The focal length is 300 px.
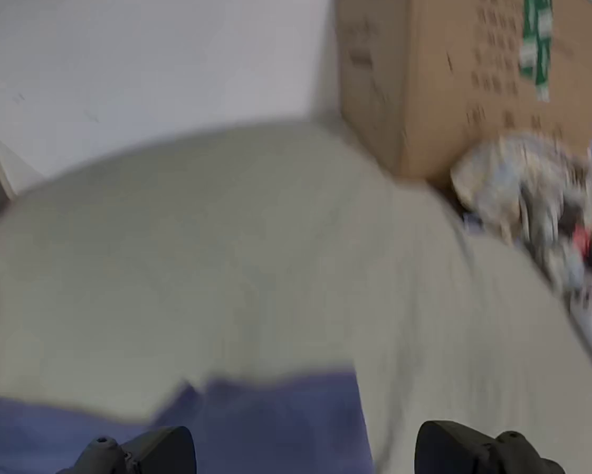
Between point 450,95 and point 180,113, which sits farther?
point 180,113

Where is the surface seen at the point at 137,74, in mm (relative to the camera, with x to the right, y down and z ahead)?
(-557, -602, 893)

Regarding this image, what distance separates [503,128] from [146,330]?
68.1 centimetres

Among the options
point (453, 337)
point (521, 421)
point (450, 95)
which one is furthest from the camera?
point (450, 95)

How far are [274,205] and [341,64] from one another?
65.6cm

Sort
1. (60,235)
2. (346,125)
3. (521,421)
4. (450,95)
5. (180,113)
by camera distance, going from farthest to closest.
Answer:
(180,113) > (346,125) > (60,235) > (450,95) > (521,421)

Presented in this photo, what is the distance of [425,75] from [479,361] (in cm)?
44.5

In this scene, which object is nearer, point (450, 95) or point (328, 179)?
point (450, 95)

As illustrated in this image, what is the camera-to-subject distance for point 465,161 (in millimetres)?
473

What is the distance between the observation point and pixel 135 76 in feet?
2.936

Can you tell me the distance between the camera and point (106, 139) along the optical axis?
1.000m

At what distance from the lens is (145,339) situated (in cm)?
29.4

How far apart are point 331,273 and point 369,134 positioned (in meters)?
0.466

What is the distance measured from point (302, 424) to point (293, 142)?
714 millimetres

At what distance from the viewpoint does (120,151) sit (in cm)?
104.1

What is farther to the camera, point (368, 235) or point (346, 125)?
point (346, 125)

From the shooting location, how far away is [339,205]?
1.602ft

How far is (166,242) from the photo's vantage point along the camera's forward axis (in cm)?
44.7

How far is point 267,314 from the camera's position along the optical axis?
0.311 metres

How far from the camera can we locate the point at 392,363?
250mm

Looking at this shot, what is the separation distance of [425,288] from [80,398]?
40.6cm

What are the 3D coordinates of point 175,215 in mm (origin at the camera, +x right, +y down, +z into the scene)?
(-214, -43, 514)

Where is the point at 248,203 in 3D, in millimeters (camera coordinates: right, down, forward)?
(-83, -59, 520)
